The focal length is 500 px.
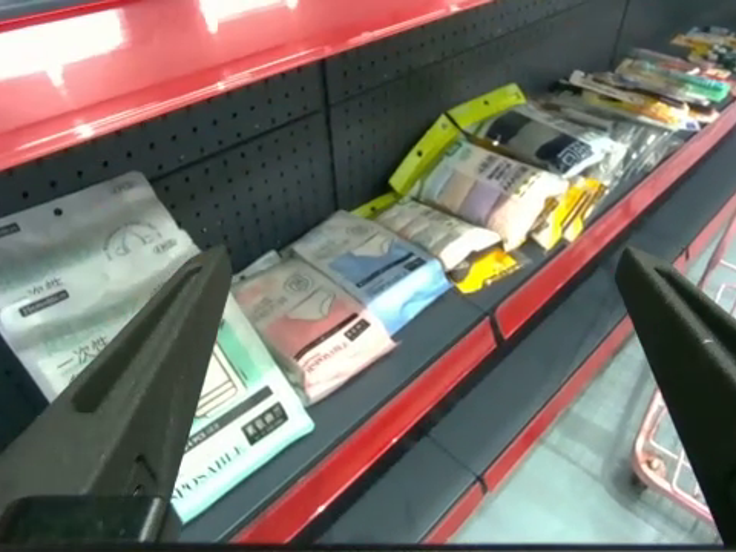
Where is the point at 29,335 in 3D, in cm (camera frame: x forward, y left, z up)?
(48.7, 32.2, -5.6)

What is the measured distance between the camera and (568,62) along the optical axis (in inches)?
40.70

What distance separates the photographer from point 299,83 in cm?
64.7

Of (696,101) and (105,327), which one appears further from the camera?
(696,101)

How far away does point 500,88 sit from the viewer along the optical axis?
0.92 metres

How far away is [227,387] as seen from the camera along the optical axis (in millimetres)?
477

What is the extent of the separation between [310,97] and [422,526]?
0.69 m

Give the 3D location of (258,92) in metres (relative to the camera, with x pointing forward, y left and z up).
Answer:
(0.614, 0.132, 0.220)

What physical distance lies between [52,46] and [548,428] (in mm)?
1076

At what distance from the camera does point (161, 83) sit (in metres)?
0.19

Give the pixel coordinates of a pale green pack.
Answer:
(106, 331)

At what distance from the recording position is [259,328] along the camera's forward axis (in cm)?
56.4

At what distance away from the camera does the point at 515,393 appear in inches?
38.61

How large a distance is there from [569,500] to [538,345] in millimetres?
306

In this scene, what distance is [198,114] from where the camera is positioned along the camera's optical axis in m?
0.58

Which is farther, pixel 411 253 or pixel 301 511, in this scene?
pixel 411 253

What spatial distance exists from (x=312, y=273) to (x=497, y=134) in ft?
1.22

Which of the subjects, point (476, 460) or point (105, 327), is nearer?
point (105, 327)
